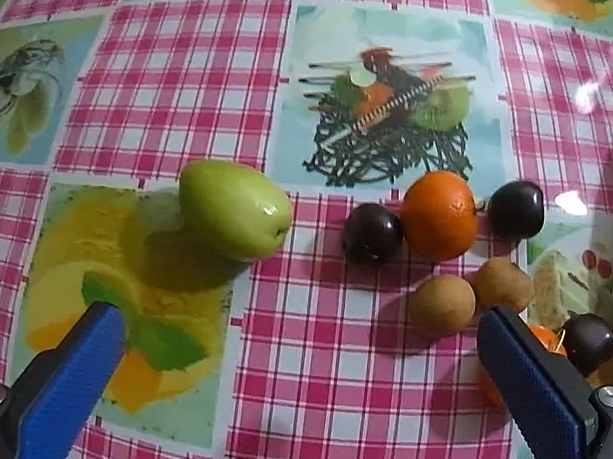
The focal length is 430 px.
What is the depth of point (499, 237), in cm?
18.1
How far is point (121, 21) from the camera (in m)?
0.253
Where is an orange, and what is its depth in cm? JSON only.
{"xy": [437, 206], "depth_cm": 15.6}
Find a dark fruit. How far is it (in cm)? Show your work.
Position in the image: (372, 228)
Edges: (372, 203), (372, 264)
Span in pixels = 264 - 203 = 61 px
Actual span: about 2.5 cm
Depth = focal length * actual span / span in pixels = 430 * 2.5 / 61 = 17.6 cm
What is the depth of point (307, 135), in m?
0.209
